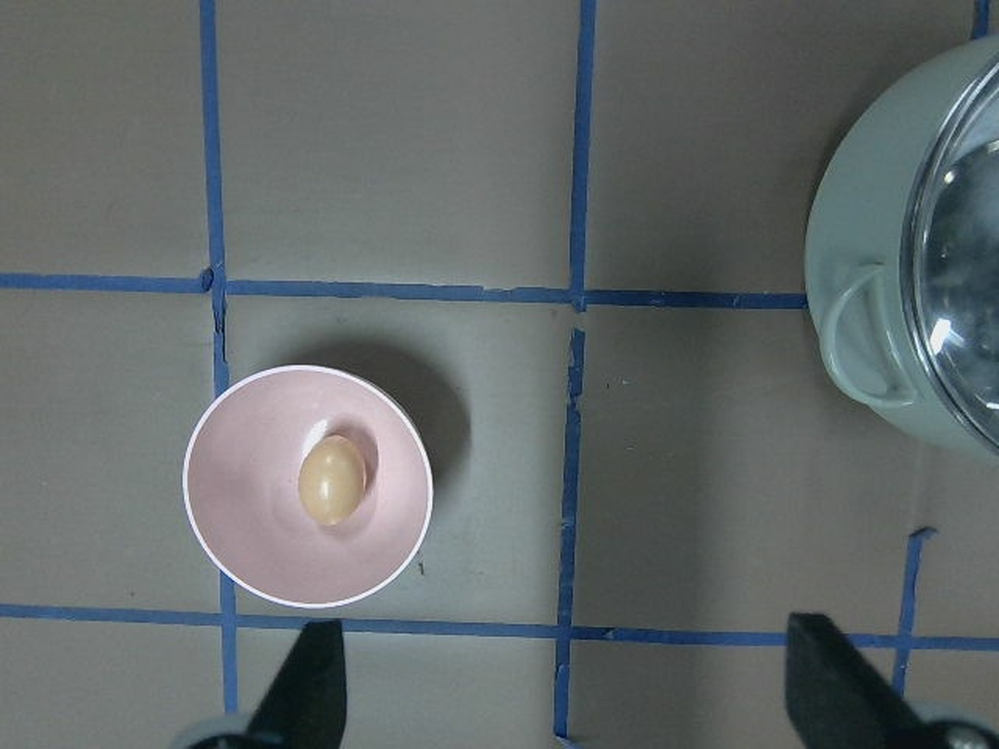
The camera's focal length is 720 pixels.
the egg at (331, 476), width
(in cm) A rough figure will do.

5 cm or so.

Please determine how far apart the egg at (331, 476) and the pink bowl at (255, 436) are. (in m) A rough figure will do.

Around 0.06 m, point to point.

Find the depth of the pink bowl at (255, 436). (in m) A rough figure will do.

The camera is 0.47 m from the pink bowl at (255, 436).

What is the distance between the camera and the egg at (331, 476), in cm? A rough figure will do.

The egg at (331, 476) sits about 46 cm away.

